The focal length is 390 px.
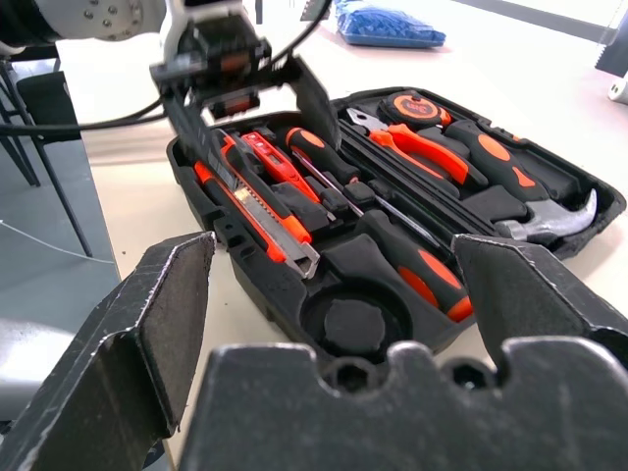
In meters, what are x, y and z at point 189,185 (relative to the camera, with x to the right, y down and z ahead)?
(-0.084, -0.032, 0.270)

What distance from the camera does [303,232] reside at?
0.24 metres

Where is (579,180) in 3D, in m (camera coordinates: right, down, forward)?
(0.214, -0.042, 0.306)

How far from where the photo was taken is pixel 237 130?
0.34m

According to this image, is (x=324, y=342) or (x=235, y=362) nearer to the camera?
(x=235, y=362)

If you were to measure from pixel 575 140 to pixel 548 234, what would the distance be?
24.1cm

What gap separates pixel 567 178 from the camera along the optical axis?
308 mm

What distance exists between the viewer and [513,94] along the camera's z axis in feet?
1.75

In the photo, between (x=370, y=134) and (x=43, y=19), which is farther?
(x=370, y=134)

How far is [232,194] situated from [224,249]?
0.04 meters

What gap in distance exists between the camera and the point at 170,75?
0.23m

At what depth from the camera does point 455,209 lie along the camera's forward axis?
0.877 feet

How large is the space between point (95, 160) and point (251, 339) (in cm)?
22.4

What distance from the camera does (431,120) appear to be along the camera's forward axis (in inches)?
14.76

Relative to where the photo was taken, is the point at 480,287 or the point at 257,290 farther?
the point at 257,290

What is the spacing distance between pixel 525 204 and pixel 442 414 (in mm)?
284

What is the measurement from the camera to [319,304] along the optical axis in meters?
0.21
